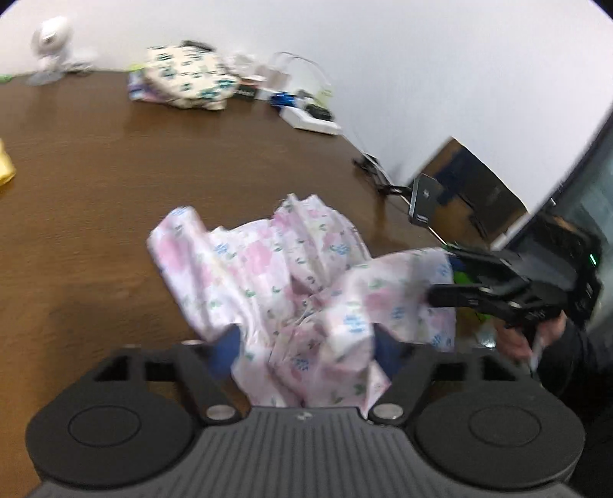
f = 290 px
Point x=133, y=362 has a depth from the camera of 7.6 centimetres.
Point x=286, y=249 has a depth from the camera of 27.4 centimetres.
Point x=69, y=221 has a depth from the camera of 18.5 centimetres.
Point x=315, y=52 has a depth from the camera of 61.7 centimetres.
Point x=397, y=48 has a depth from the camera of 69.6 centimetres.
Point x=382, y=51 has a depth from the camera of 68.9 centimetres.
